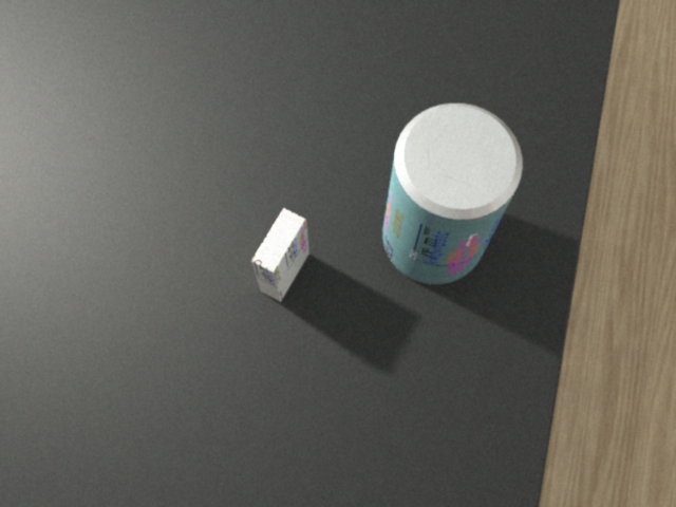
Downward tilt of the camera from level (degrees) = 71
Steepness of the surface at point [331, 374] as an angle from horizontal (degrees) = 0
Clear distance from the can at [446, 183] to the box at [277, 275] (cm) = 4.8
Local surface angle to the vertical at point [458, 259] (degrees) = 0
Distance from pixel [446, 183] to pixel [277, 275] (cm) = 11.7
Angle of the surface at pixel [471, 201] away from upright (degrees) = 90
